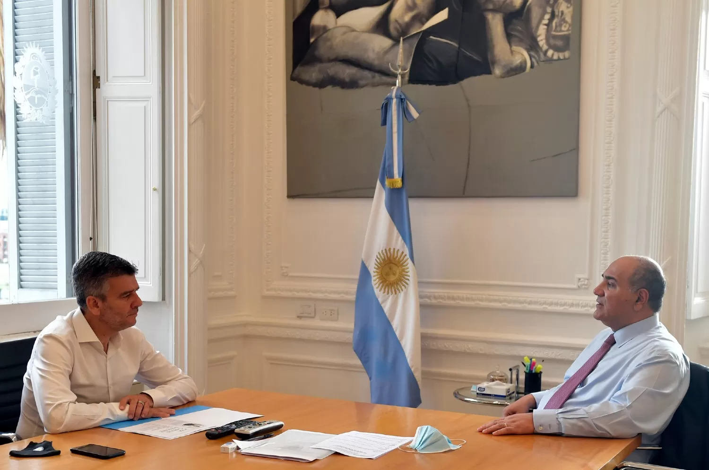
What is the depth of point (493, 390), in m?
3.623
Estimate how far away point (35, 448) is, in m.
2.137
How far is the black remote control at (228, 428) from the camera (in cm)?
234.2
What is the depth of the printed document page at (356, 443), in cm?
221.7
